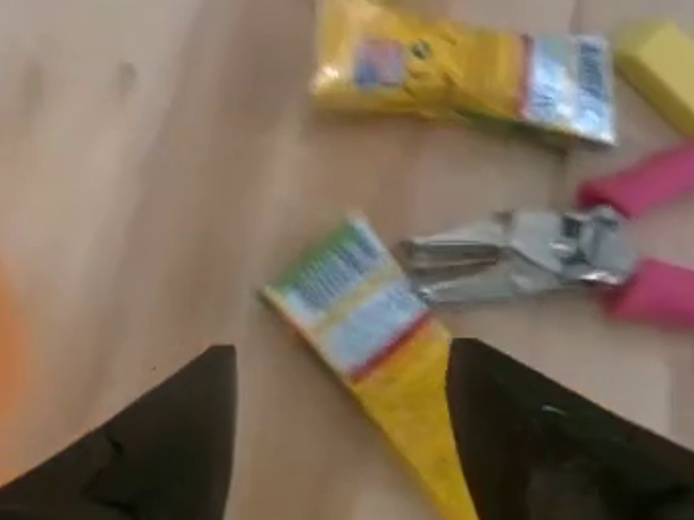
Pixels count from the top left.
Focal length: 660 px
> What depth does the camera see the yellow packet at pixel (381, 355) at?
Around 16.9 cm.
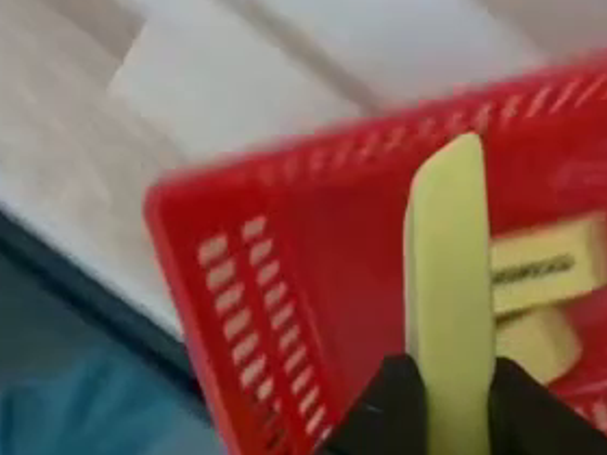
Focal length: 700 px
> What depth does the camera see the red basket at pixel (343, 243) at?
Around 21.7 cm.
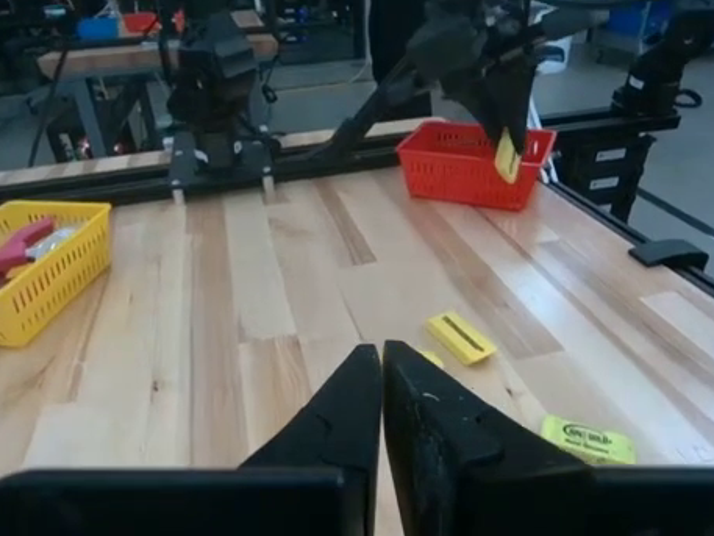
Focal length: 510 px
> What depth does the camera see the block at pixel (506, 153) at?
Around 45.9 cm.
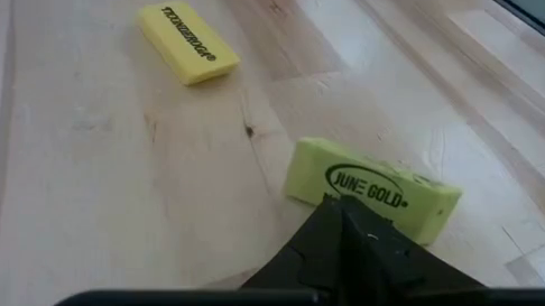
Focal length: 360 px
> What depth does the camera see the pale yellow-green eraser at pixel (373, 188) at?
Around 9.9 cm.
